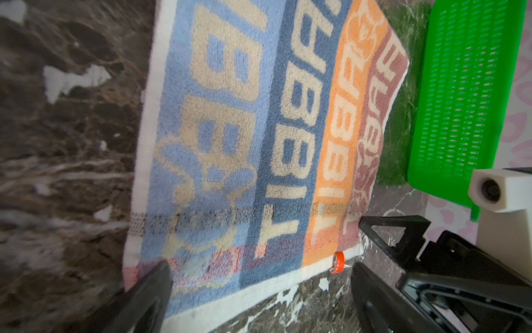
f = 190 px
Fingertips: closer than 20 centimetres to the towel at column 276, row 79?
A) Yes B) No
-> A) Yes
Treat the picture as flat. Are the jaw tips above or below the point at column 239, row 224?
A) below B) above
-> A) below
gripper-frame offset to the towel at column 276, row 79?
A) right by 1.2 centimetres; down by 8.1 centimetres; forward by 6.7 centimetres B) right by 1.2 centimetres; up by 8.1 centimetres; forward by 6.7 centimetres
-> B) right by 1.2 centimetres; up by 8.1 centimetres; forward by 6.7 centimetres
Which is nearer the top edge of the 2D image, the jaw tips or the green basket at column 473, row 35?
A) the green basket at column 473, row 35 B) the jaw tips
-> A) the green basket at column 473, row 35
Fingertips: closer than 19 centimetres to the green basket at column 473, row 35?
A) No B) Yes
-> A) No
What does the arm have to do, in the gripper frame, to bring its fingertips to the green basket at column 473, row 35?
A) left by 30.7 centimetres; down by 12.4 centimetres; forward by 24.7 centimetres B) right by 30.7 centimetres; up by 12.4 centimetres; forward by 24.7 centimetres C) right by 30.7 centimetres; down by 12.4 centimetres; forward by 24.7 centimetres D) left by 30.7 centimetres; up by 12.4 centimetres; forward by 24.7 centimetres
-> B) right by 30.7 centimetres; up by 12.4 centimetres; forward by 24.7 centimetres
